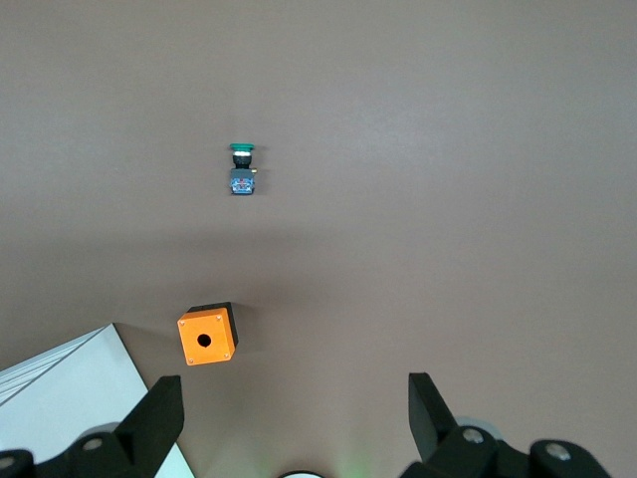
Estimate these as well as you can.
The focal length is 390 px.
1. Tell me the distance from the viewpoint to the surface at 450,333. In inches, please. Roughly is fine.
27
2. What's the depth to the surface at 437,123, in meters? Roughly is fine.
0.61
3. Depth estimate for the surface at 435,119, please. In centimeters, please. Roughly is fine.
61
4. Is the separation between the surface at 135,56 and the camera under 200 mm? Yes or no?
No
